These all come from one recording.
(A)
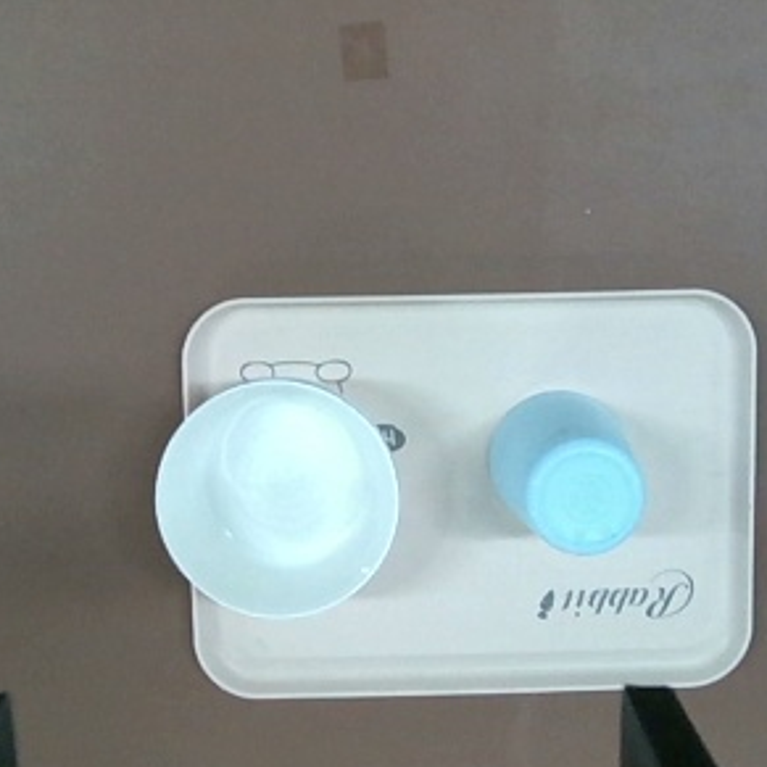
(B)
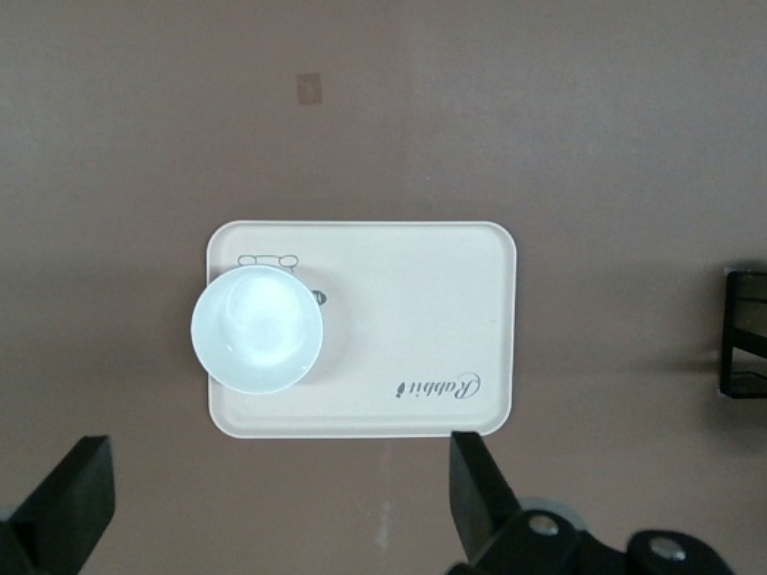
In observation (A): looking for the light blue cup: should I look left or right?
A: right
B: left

A

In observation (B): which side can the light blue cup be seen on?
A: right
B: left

B

